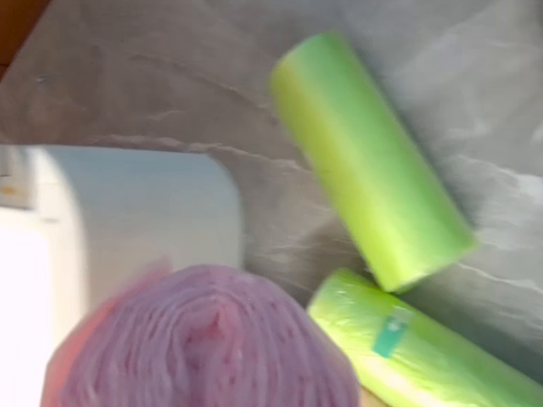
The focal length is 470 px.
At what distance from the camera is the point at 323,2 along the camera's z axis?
0.309 metres

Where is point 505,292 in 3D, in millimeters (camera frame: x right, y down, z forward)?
(120, 45, 266)

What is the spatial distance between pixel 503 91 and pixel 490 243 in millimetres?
72

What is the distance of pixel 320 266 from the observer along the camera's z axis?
0.314 m

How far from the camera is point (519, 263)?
0.263 metres

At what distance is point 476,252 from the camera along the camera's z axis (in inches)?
10.71

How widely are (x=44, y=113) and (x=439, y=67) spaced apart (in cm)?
35.0

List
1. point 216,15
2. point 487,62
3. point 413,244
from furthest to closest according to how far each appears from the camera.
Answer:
1. point 216,15
2. point 487,62
3. point 413,244

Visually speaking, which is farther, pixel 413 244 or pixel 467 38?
pixel 467 38

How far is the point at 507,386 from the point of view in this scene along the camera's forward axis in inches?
9.20

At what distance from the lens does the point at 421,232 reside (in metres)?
0.243

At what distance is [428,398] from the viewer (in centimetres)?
23.8

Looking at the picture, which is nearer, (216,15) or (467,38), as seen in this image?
(467,38)

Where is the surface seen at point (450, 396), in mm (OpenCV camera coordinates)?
(84, 88, 235)

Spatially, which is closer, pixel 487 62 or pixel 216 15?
pixel 487 62

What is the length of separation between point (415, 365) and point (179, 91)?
9.58 inches

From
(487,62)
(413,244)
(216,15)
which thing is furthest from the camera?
(216,15)

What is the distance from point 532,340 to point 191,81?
0.865 feet

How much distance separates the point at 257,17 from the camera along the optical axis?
330 mm

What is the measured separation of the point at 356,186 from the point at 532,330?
11.4cm

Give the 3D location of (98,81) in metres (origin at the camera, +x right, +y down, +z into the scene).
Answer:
(-0.152, -0.098, 0.405)

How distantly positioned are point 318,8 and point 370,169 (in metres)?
0.113

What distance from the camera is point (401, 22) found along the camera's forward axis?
0.944ft
